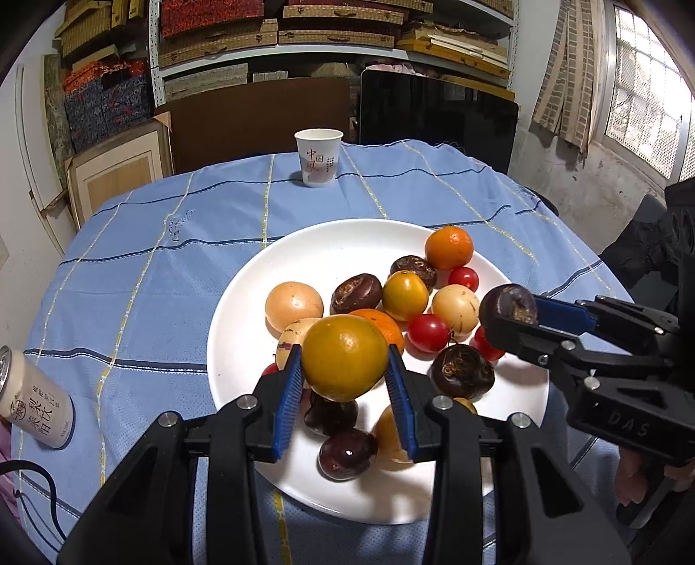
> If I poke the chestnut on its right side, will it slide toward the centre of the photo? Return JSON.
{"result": "yes"}
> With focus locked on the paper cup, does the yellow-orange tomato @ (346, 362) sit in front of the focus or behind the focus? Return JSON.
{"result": "in front of the focus"}
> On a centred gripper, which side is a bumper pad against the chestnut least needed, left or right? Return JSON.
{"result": "left"}
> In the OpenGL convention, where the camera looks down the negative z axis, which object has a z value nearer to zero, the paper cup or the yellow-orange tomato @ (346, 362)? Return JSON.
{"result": "the yellow-orange tomato"}
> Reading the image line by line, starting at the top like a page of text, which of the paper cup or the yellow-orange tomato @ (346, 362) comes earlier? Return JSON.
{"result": "the paper cup"}
